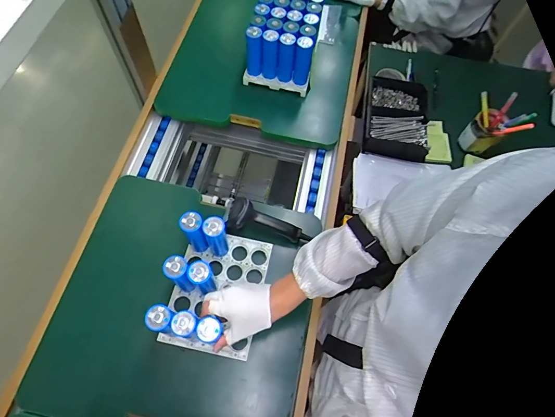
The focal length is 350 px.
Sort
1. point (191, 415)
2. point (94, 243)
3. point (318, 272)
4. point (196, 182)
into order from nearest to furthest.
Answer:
point (318, 272)
point (191, 415)
point (94, 243)
point (196, 182)

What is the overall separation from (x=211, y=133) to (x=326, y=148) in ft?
1.197

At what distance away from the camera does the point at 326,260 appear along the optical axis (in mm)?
555

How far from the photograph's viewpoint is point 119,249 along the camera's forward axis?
2.572 feet

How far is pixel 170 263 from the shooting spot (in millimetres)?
598

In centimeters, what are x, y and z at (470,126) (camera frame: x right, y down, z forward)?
(49.6, -20.9, 89.5)

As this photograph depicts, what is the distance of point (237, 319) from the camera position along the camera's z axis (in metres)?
0.559

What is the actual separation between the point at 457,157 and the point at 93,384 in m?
1.015

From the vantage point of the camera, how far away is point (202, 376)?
0.685m

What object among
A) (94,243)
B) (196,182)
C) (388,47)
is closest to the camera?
(94,243)

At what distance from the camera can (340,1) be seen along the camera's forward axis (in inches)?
43.65

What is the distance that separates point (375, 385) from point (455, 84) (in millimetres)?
876

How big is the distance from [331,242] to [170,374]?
0.420 m

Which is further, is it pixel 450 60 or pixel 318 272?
pixel 450 60

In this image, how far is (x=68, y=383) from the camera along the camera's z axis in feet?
2.189

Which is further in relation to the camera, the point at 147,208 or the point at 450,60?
the point at 450,60

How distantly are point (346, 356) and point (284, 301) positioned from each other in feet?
0.418

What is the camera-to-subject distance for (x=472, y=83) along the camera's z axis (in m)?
0.971

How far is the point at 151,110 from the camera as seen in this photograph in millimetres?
947

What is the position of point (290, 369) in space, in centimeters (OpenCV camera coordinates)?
(2.5, 31.5, 68.2)

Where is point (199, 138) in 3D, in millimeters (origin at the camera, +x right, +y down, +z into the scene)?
(-245, -217, 1091)

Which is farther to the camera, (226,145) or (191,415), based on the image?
(226,145)

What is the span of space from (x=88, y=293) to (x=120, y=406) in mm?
240
